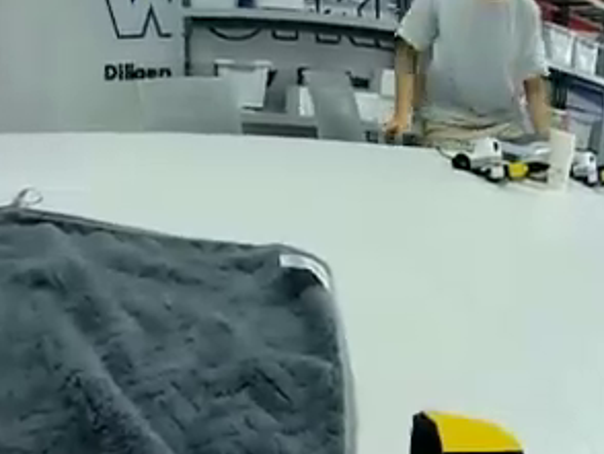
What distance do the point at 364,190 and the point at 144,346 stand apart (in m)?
0.55

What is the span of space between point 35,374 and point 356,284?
0.29 meters

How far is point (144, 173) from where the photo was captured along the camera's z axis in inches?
28.72

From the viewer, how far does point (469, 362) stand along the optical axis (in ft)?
1.00

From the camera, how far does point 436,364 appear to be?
0.988 feet

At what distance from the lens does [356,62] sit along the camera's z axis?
9.119 feet

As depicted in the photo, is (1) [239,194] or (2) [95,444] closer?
(2) [95,444]

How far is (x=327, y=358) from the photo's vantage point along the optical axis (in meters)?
0.28

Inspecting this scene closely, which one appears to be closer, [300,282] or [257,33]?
[300,282]

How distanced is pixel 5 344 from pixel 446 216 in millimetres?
599

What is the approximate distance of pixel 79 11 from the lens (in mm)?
2313

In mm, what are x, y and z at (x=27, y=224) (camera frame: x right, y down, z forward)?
(-295, 0, 402)

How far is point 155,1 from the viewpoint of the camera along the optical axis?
2.41m

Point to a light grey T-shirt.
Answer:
(475, 46)

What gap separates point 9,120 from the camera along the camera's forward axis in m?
2.37

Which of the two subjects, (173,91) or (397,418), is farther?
(173,91)

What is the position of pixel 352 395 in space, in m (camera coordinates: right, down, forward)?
(0.036, 0.106, 0.261)

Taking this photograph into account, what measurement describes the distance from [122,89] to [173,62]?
0.39 meters
